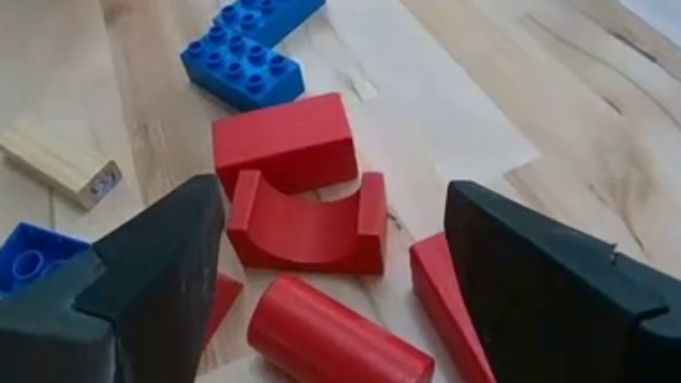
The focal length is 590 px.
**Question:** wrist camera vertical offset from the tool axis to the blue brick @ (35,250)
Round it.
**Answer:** down: 3 in

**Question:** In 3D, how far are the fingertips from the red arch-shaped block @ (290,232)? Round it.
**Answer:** 5 in

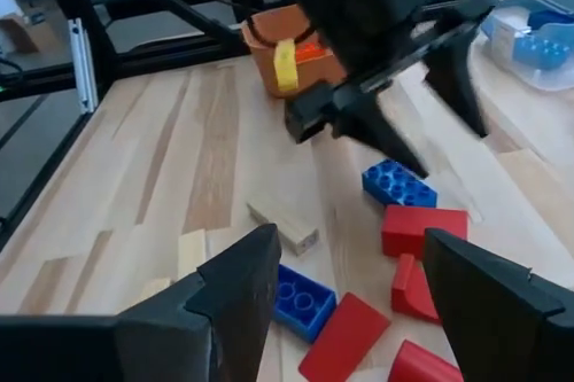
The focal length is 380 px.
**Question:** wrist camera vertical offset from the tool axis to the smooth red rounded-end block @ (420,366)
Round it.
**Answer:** down: 5 in

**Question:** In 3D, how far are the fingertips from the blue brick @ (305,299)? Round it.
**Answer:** 6 in

